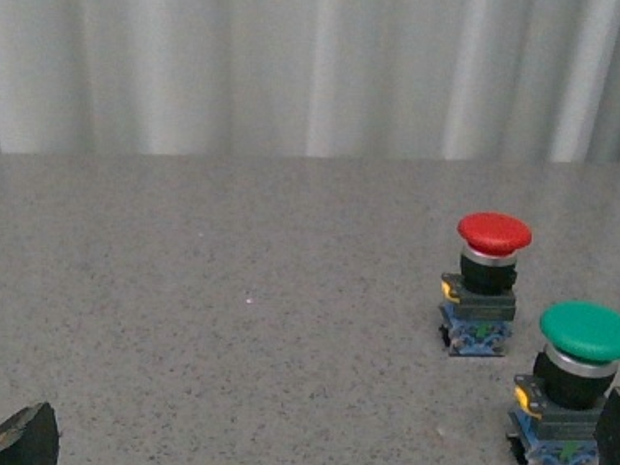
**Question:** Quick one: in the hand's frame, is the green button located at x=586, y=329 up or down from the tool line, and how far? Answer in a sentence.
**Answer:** For the arm to point straight at the green button located at x=586, y=329, its up/down shift in the gripper's own frame is 8.2 centimeters down.

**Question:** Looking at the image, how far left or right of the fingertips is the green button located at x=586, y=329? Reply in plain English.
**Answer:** For the green button located at x=586, y=329: 12.8 centimeters to the right.

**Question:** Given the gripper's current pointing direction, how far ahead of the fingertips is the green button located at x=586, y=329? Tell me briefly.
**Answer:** 14.5 centimeters more.

